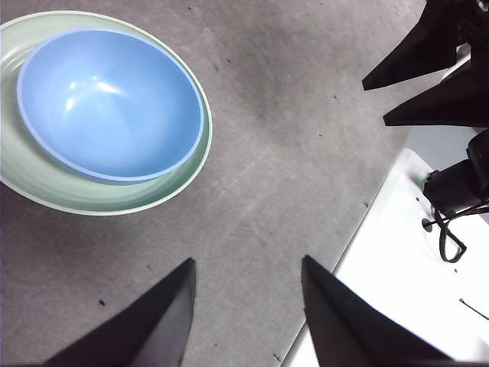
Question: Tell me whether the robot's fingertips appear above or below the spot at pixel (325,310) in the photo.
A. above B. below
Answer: A.

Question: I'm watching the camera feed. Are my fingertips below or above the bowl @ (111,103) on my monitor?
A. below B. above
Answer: A.

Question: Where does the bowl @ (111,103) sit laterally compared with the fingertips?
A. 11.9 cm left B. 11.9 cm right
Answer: A.

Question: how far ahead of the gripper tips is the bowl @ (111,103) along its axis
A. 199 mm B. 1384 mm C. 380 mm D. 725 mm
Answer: A.

